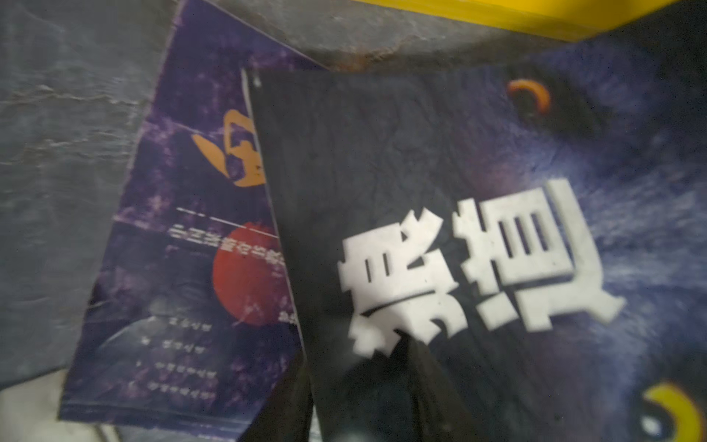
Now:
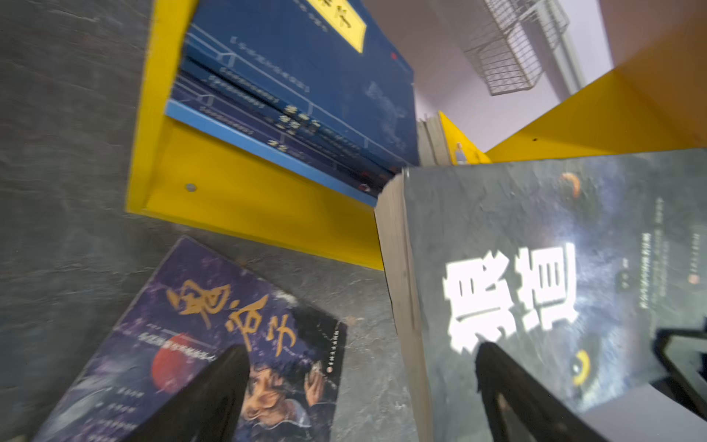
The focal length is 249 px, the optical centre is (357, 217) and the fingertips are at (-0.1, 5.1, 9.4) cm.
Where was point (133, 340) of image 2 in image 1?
[162, 239]
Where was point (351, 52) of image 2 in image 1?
out of view
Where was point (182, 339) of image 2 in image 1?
[254, 235]
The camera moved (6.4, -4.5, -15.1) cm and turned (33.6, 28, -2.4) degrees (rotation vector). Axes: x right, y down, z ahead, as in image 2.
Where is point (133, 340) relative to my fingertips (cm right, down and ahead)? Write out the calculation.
Match in image 1: (162, 239)
Lens distortion: small
Corrected for the turn = (162, 239) rotated by (-33.6, -28, 2.4) degrees = (-483, 555)
Disparity in x = -483 - 133 = -616 px
Pixels from centre = -483 - 357 = -840 px
Depth = (focal length × move right - pixels from centre × move ahead) / disparity = (249 × 6.4 - (-840) × (-15.1)) / (-616) = (1593.6 - 12684) / (-616) = -11090.4 / (-616) = 18.0 cm
Right of the camera ≈ -16.2 cm
Down from the camera ≈ 8.4 cm
Offset = (right, down, depth) - fingertips = (-16.2, 8.4, 18.0) - (-0.1, 5.1, 9.4) = (-16.1, 3.3, 8.6) cm
Between the fingers? no
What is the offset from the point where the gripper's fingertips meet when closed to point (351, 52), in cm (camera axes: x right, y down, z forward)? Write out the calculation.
Match in image 1: out of view, so can't triangulate
Estimated depth ≈ 20.5 cm
Right of the camera ≈ -0.5 cm
Down from the camera ≈ -12.7 cm
Offset = (right, down, depth) - fingertips = (-0.5, -12.7, 20.5) - (-0.1, 5.1, 9.4) = (-0.4, -17.8, 11.1) cm
Between the fingers? no
